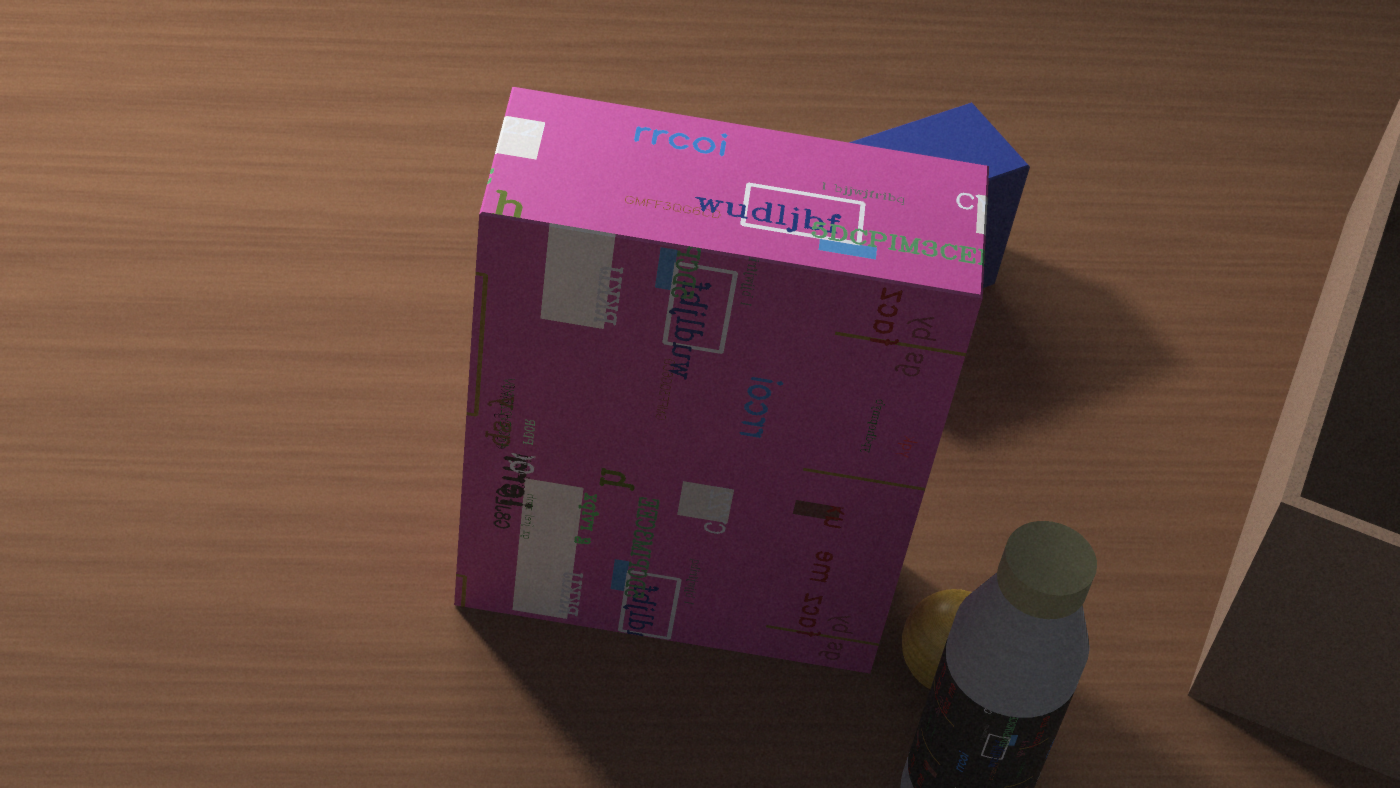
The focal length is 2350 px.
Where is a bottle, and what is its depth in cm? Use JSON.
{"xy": [1008, 667], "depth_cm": 77.1}
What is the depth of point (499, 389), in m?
0.797
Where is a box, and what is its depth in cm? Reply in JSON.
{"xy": [708, 375], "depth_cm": 78.0}
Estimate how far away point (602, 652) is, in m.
0.886
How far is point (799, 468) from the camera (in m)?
0.809
